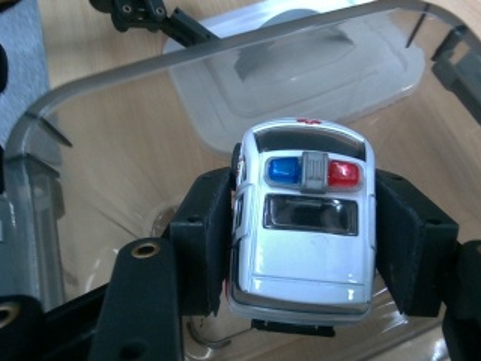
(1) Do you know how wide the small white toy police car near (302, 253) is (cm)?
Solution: 3.7
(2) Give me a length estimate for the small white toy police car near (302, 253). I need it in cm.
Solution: 5.9
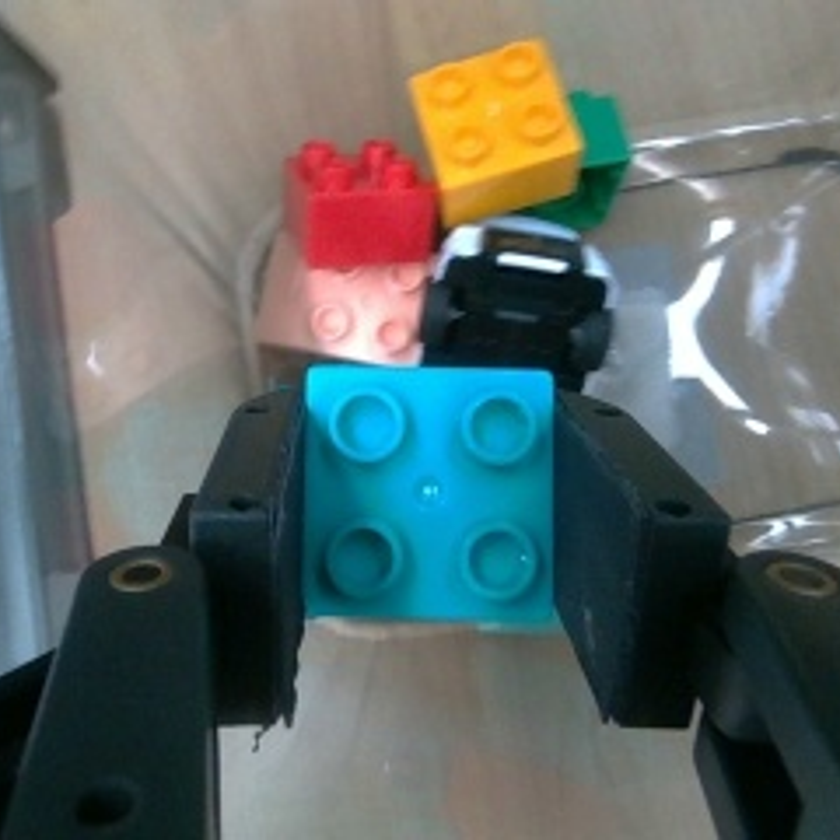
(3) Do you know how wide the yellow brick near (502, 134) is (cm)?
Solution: 3.1
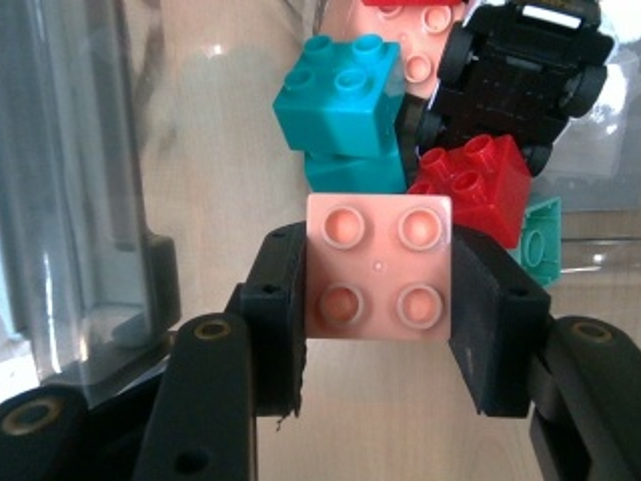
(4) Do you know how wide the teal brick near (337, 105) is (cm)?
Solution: 3.9
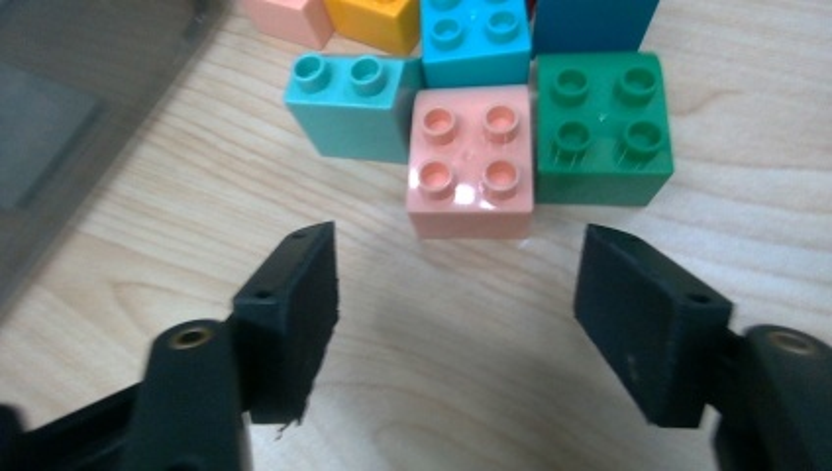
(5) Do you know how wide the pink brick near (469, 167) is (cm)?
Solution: 3.1
